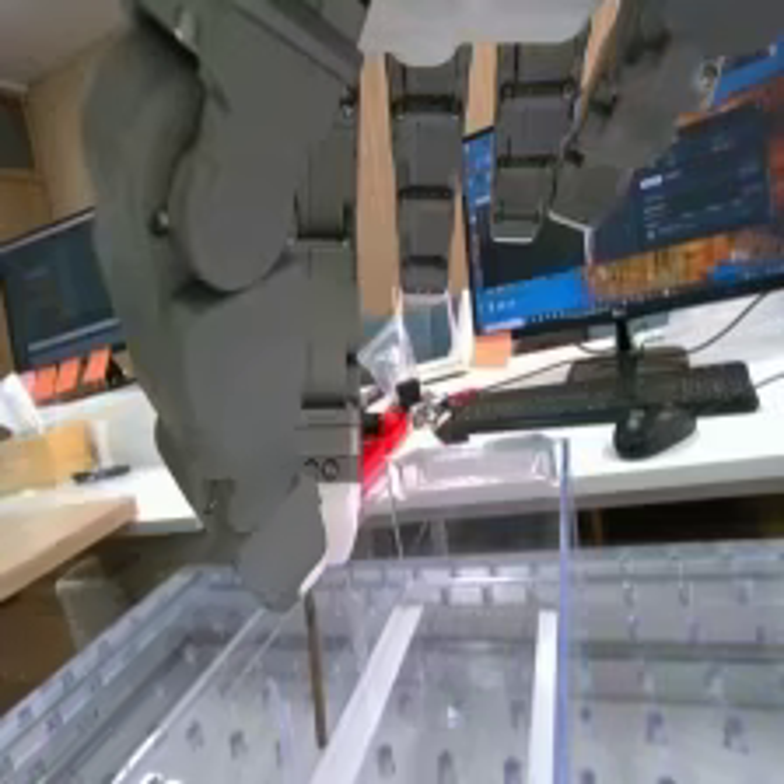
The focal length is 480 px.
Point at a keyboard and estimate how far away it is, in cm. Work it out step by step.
Location: (712, 390)
Endpoints: (451, 417), (750, 386)
Size in pixels = √((750 − 451)² + (417 − 386)²) = 301 px
True size ≈ 42.5 cm
Depth = focal length × true size / size in pixels = 480 × 42.5 / 301 = 67.8 cm
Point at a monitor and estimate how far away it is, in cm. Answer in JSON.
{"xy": [57, 306], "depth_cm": 147.9}
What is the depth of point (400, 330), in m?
1.084
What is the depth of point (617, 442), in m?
0.555
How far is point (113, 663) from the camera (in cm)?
28.3
